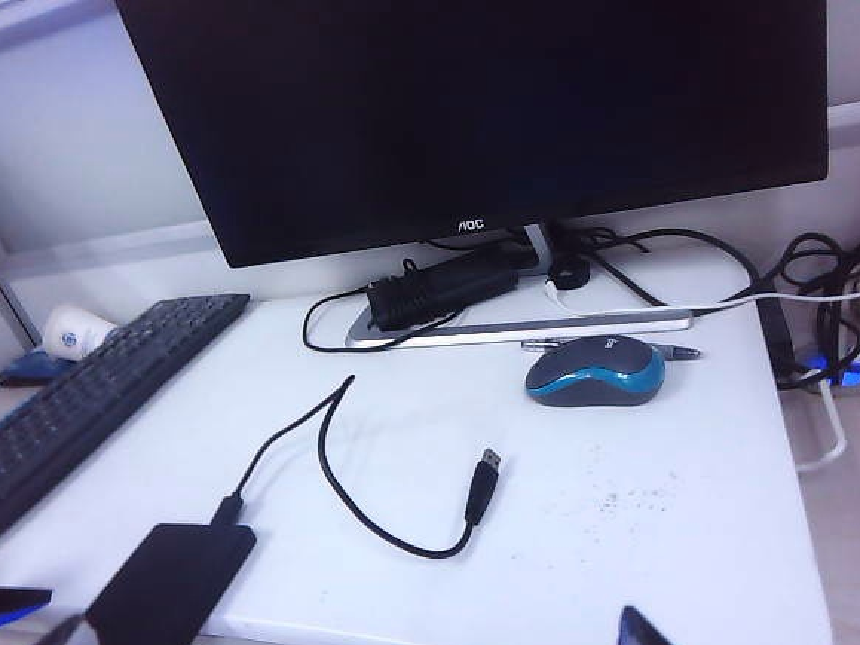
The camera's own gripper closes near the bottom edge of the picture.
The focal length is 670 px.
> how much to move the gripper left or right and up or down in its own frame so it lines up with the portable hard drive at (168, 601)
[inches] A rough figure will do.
left 6in, down 10in
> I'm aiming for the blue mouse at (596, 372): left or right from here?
right
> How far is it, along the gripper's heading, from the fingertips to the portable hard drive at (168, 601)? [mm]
199mm
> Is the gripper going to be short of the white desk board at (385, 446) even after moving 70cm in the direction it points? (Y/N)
N
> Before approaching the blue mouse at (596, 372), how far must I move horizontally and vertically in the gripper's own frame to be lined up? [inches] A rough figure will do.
right 5in, down 7in
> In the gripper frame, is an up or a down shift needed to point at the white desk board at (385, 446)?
down
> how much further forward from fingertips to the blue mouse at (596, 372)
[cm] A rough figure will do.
33cm
